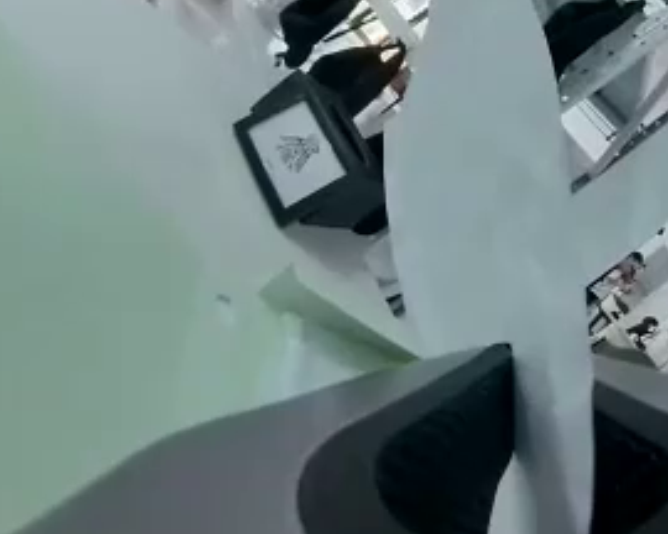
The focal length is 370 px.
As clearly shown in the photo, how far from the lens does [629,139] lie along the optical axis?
30.12 inches

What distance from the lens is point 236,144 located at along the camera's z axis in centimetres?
48.4

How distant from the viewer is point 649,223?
2.401 feet

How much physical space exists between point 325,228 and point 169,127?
24.2cm

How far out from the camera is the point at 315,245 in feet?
1.653

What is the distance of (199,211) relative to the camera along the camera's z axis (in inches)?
14.72

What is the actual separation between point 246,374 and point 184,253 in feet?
0.355

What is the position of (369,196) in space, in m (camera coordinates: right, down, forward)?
(0.047, -0.097, 0.525)

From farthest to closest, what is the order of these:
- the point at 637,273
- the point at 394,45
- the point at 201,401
the point at 637,273, the point at 394,45, the point at 201,401

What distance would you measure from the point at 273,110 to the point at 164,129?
0.477 feet

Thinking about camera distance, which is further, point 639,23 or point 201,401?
point 639,23

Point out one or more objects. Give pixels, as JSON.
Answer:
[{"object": "sheet", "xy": [483, 134]}]

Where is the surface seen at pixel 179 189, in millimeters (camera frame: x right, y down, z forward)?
(-147, -66, 367)

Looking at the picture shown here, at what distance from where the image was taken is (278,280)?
0.354m

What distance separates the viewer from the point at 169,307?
0.299 meters

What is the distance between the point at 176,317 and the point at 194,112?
0.258 meters

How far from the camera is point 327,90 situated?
1.827 feet
